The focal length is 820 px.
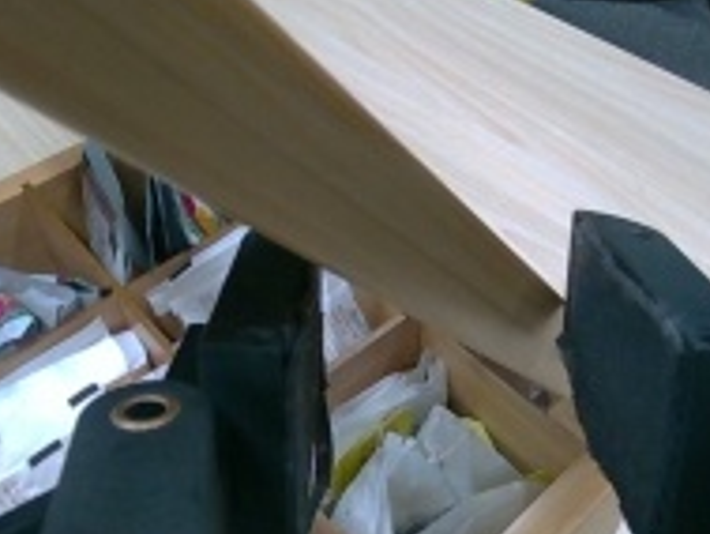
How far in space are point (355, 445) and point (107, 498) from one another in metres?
0.188

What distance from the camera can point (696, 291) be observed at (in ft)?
0.260

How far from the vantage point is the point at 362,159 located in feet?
0.223

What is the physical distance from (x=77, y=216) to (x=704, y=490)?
28.2 centimetres

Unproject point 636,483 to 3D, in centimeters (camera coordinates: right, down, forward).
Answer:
(2.7, 2.1, 8.0)

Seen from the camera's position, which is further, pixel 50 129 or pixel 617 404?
pixel 50 129

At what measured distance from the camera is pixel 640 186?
404mm

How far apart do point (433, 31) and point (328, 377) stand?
1.049 ft

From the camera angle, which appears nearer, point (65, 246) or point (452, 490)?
point (452, 490)

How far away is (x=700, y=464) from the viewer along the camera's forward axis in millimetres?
74

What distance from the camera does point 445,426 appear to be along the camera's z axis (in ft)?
0.832

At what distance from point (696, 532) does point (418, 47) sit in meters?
0.446

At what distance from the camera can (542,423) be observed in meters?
0.236

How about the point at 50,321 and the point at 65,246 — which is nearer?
the point at 50,321

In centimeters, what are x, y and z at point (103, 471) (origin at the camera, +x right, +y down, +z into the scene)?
(-1.9, 1.5, 6.2)

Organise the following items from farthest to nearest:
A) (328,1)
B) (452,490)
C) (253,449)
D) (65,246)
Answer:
(328,1)
(65,246)
(452,490)
(253,449)

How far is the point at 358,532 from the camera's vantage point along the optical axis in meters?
0.213

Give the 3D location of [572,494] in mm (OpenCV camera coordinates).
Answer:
(57, 59, 215)

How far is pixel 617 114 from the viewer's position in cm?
44.4

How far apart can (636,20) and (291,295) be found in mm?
1744

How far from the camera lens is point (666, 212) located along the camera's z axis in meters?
0.390

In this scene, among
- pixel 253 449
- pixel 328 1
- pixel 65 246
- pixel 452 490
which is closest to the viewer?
pixel 253 449

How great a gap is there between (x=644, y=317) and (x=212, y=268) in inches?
8.53
